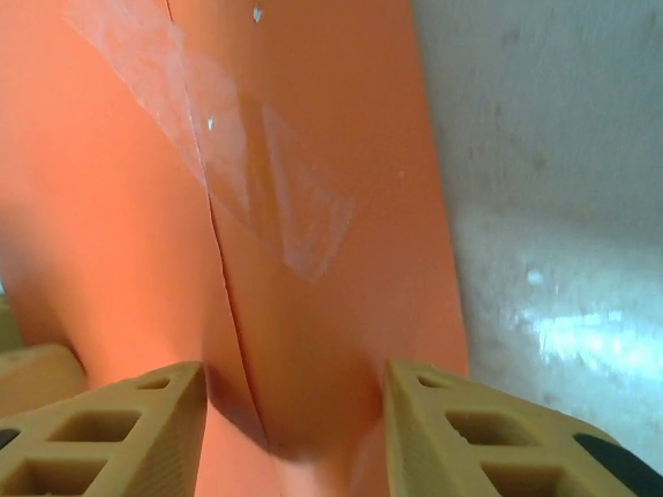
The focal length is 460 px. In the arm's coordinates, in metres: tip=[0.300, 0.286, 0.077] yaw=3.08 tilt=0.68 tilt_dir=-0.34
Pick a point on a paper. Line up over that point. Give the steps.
Paper: at (99, 198)
Going straight down, the gripper lands at: (294, 381)
Error right in the picture ≈ -0.049 m
Error up in the picture ≈ 0.033 m
Picture right, in the arm's axes = (cos(yaw), sin(yaw)) = (cos(3.08), sin(3.08)) = (-0.998, 0.062)
Picture up, in the arm's axes = (-sin(yaw), cos(yaw)) = (-0.062, -0.998)
Move = error right × picture right + error up × picture up = -0.049 × (-0.998, 0.062) + 0.033 × (-0.062, -0.998) = (0.047, -0.036) m
Goal = tip + move = (0.300, 0.286) + (0.047, -0.036) = (0.347, 0.250) m
Distance to move = √(0.047² + (-0.036)²) = 0.059 m
Lined up to begin with (within 0.02 m)? 0.059 ≥ 0.02, so no
